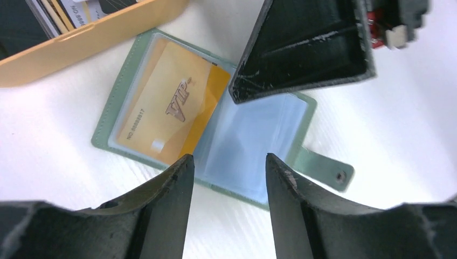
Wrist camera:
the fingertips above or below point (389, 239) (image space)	above
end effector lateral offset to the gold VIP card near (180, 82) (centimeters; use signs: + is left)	3.8
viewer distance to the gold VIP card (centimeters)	17.9
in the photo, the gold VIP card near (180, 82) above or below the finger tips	above
